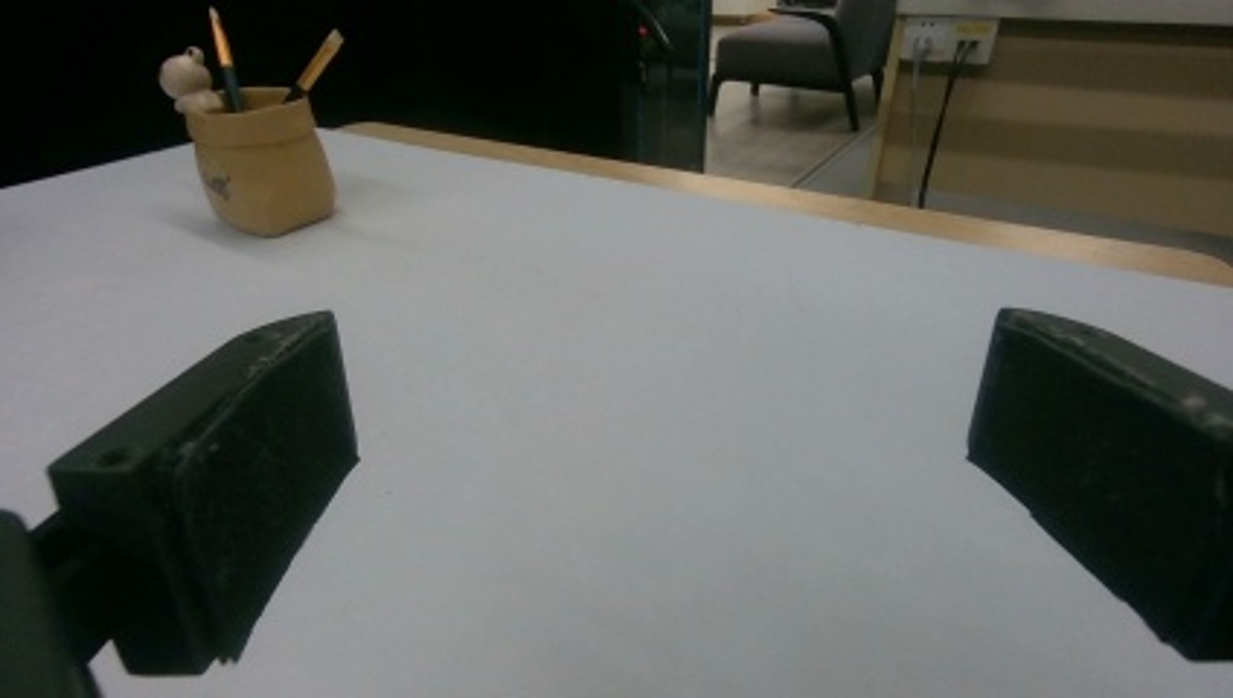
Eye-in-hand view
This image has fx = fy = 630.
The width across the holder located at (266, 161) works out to 0.076 metres.
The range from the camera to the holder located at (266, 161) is 0.380 metres.
